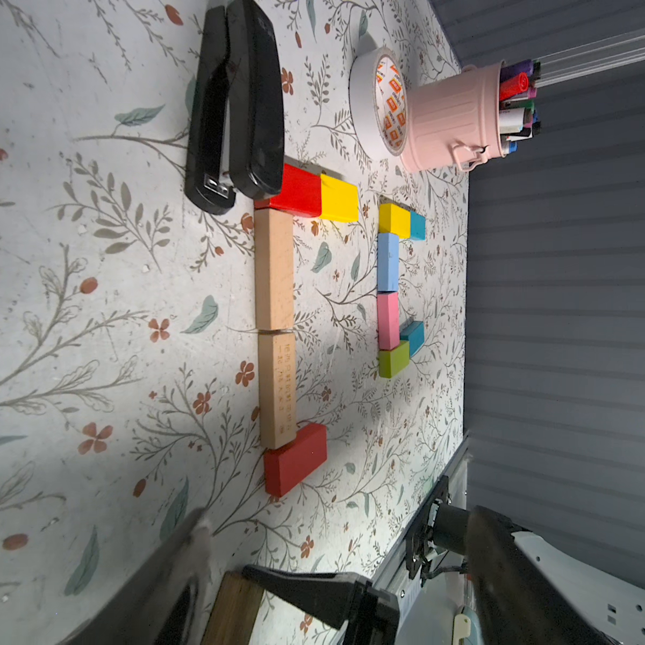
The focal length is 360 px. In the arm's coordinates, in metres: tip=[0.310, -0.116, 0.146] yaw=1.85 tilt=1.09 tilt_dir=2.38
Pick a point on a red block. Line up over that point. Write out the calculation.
Red block: pixel (289, 462)
Going straight down, the gripper lands at: (92, 443)
Gap right in the picture ~ 0.126 m
Gap up in the picture ~ -0.046 m
Picture right, in the arm's axes = (cos(yaw), sin(yaw)) = (cos(1.85), sin(1.85)) = (-0.276, 0.961)
Picture up, in the arm's axes = (-sin(yaw), cos(yaw)) = (-0.961, -0.276)
Move = gap right * picture right + gap up * picture up = 0.126 * (-0.276, 0.961) + (-0.046) * (-0.961, -0.276) = (0.009, 0.134) m
Goal = tip + move = (0.310, -0.116) + (0.009, 0.134) = (0.319, 0.018) m
Length of the move = sqrt(0.009**2 + 0.134**2) = 0.134 m
Lined up already (within 0.02 m)? 0.134 >= 0.02, so no
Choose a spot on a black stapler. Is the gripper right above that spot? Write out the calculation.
Black stapler: pixel (239, 68)
Going straight down, the gripper lands at: (92, 443)
Gap right in the picture ~ 0.052 m
Gap up in the picture ~ 0.172 m
Picture right, in the arm's axes = (cos(yaw), sin(yaw)) = (cos(1.85), sin(1.85)) = (-0.276, 0.961)
Picture up, in the arm's axes = (-sin(yaw), cos(yaw)) = (-0.961, -0.276)
Move = gap right * picture right + gap up * picture up = 0.052 * (-0.276, 0.961) + 0.172 * (-0.961, -0.276) = (-0.180, 0.002) m
Goal = tip + move = (0.310, -0.116) + (-0.180, 0.002) = (0.130, -0.114) m
Length of the move = sqrt((-0.180)**2 + 0.002**2) = 0.180 m
Lined up (within 0.02 m)? 0.180 >= 0.02, so no
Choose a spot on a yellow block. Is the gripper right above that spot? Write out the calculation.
Yellow block: pixel (339, 195)
Going straight down, the gripper lands at: (92, 443)
Gap right in the picture ~ 0.179 m
Gap up in the picture ~ 0.148 m
Picture right, in the arm's axes = (cos(yaw), sin(yaw)) = (cos(1.85), sin(1.85)) = (-0.276, 0.961)
Picture up, in the arm's axes = (-sin(yaw), cos(yaw)) = (-0.961, -0.276)
Move = gap right * picture right + gap up * picture up = 0.179 * (-0.276, 0.961) + 0.148 * (-0.961, -0.276) = (-0.192, 0.131) m
Goal = tip + move = (0.310, -0.116) + (-0.192, 0.131) = (0.118, 0.015) m
Length of the move = sqrt((-0.192)**2 + 0.131**2) = 0.232 m
Lined up (within 0.02 m)? 0.232 >= 0.02, so no
